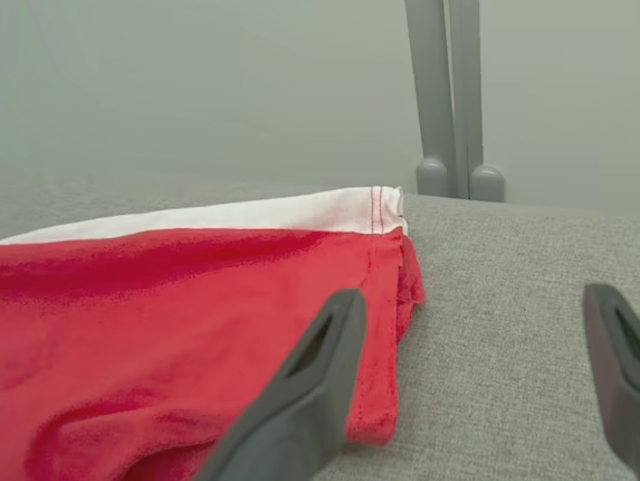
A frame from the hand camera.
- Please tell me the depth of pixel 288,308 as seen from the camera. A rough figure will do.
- ~24 centimetres
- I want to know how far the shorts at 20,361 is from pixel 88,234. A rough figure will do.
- ~7 centimetres
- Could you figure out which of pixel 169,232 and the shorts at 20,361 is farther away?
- pixel 169,232
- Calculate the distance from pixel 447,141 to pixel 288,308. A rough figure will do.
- ~43 centimetres
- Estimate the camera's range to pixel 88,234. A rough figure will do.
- ~29 centimetres
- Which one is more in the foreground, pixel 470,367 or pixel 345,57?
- pixel 470,367
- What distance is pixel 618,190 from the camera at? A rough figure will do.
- ~54 centimetres
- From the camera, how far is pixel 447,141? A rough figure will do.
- ~62 centimetres
